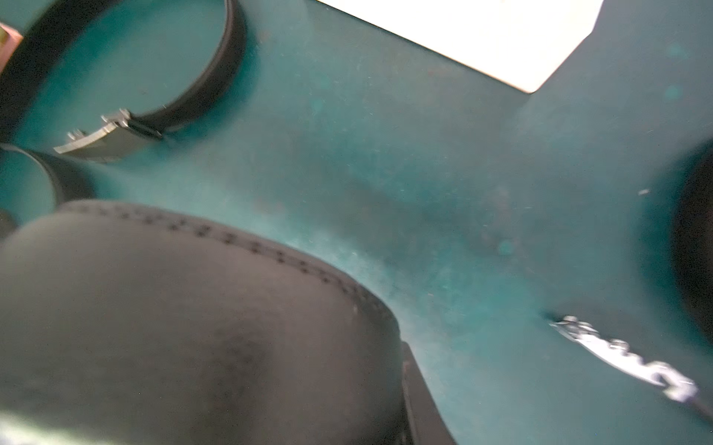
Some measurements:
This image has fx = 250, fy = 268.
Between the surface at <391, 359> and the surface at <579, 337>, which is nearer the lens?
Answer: surface at <391, 359>
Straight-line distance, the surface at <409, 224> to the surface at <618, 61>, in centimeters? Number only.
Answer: 26.9
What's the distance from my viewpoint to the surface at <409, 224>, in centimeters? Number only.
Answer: 25.7
